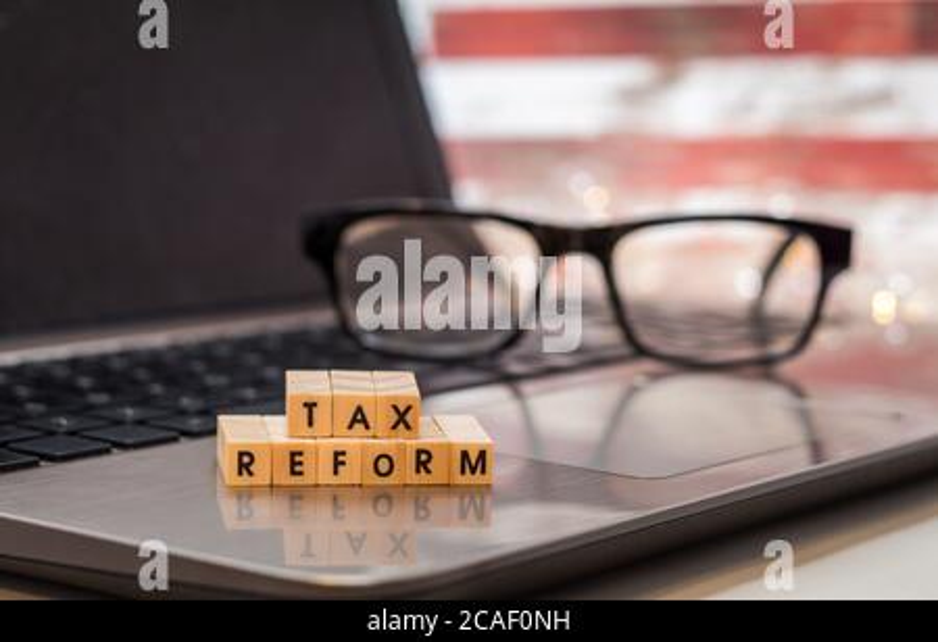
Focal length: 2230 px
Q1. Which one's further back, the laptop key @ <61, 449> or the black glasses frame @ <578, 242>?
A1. black glasses frame

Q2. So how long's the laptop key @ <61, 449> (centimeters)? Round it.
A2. 2

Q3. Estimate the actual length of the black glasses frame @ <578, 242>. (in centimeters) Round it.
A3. 14

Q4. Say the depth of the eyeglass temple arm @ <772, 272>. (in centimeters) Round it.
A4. 64

